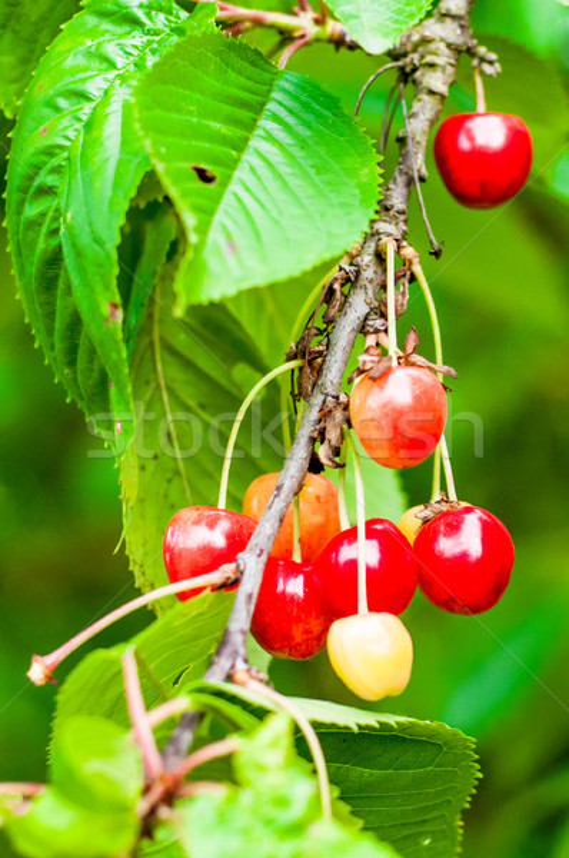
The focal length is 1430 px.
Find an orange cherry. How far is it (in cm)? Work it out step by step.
Location: (309, 514)
Edges: (246, 491), (339, 531)
Span in the image = sqrt((339 - 246)**2 + (531 - 491)**2) = 101 px
Real span ~ 2.0 cm
Distance from the camera = focal length * real span / span in the image = 1430 * 2.0 / 101 = 28.3 cm
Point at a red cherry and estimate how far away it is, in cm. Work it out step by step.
Location: (463, 559)
Edges: (462, 612), (466, 506)
Span in the image = sqrt((466 - 462)**2 + (612 - 506)**2) = 106 px
Real span ~ 2.0 cm
Distance from the camera = focal length * real span / span in the image = 1430 * 2.0 / 106 = 27.0 cm
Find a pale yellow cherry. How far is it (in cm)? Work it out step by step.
Location: (370, 654)
Edges: (342, 618), (402, 691)
Span in the image = sqrt((402 - 342)**2 + (691 - 618)**2) = 94 px
Real span ~ 1.6 cm
Distance from the camera = focal length * real span / span in the image = 1430 * 1.6 / 94 = 24.3 cm
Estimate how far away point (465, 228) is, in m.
0.417
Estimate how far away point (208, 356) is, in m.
0.359
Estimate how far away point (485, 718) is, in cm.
41.4
